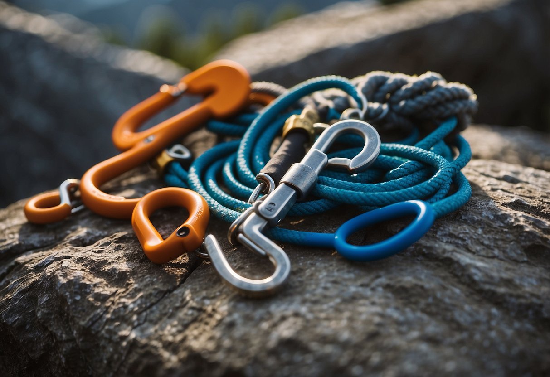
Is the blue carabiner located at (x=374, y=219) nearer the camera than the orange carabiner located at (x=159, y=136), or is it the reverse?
The blue carabiner.
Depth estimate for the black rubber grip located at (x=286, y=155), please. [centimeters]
42.0 cm.
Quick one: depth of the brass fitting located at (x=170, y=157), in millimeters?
495 mm.
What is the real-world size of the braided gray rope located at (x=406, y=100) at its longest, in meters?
0.135 m.
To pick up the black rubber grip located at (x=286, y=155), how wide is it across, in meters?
0.016 m.
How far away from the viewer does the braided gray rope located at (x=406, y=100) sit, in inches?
18.8 in.
